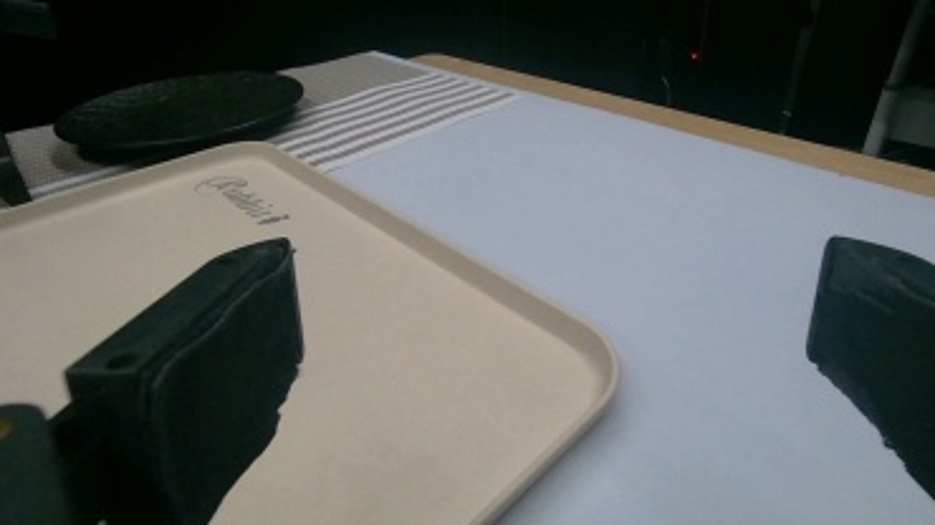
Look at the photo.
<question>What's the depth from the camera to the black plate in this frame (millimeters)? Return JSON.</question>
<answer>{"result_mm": 519}</answer>
